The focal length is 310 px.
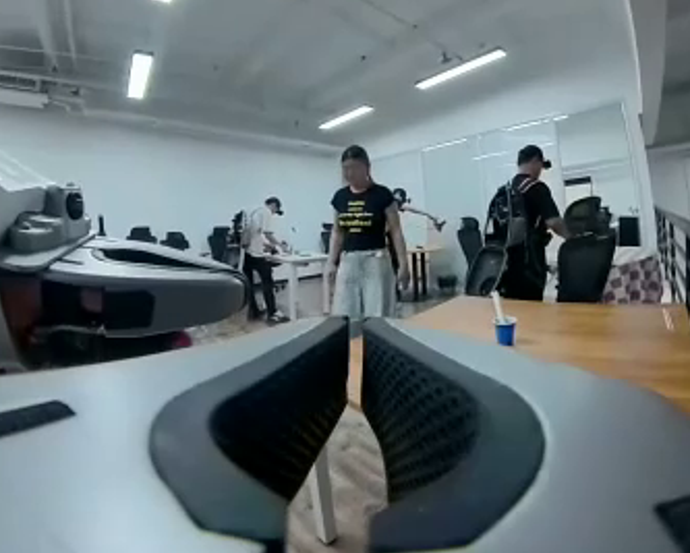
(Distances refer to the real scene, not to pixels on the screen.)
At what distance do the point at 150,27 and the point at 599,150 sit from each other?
608.7 cm

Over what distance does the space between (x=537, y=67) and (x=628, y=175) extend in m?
1.891

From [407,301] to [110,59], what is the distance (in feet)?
18.809

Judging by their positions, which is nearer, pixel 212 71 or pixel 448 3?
pixel 448 3

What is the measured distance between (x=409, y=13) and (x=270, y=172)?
154.25 inches

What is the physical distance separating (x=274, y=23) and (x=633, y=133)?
475.3 centimetres

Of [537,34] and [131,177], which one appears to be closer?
[537,34]

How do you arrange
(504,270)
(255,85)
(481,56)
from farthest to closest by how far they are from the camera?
(255,85), (481,56), (504,270)

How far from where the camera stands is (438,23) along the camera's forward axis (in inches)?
119.52

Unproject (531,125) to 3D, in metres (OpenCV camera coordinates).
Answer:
(2.558, -1.897, 3.464)

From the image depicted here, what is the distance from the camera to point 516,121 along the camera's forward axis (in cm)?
360.1

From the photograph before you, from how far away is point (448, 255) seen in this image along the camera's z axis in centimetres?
483.3

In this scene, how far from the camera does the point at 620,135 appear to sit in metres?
2.748

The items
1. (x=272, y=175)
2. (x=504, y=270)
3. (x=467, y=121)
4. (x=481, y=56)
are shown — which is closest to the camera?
(x=504, y=270)

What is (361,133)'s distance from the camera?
6.014 m

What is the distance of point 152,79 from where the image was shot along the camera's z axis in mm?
4043

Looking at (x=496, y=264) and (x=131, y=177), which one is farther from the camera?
(x=131, y=177)

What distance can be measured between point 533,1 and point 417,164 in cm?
313.9

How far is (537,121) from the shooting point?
337.3cm

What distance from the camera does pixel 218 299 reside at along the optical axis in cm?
19.1

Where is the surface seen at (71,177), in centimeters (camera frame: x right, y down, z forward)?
(-432.8, -121.3, 391.5)

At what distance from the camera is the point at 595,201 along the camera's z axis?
133.7 centimetres

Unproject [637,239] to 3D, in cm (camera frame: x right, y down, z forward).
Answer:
(393.4, -20.4, 332.9)
